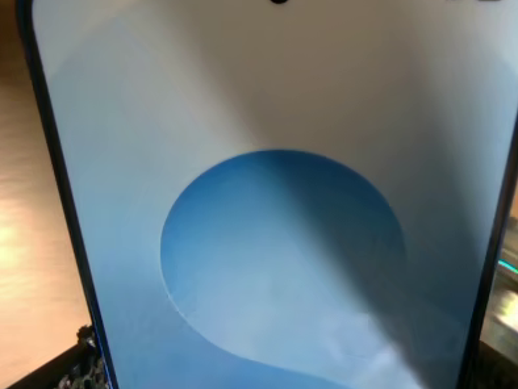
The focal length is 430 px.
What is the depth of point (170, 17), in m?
0.063
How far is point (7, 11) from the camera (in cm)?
11.3
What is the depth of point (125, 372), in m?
0.090
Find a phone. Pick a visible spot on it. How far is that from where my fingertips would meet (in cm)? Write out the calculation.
Where the fingertips would meet: pixel (282, 363), depth ≈ 9.5 cm
Phone: pixel (285, 113), depth ≈ 6.9 cm
Ahead = object depth − fingertip depth = 6.9 − 9.5 = -2.6 cm
Right of the fingertips ≈ 0.1 cm
Down from the fingertips ≈ -5.0 cm
Distance = √(ahead² + right² + down²) = √((-2.6)² + 0.1² + (-5.0)²) = 5.6 cm
